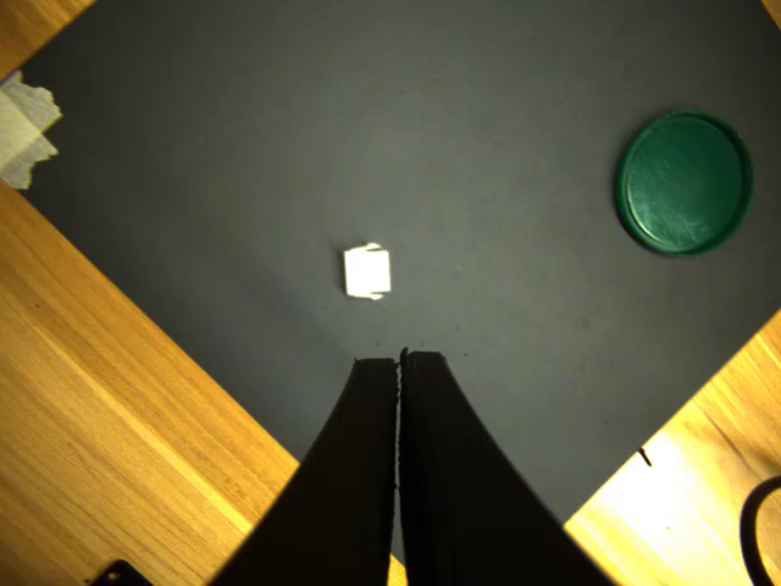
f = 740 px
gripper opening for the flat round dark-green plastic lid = 0.07 metres
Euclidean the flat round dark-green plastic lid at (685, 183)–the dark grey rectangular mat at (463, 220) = 0.11 metres
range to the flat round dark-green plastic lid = 0.38 metres
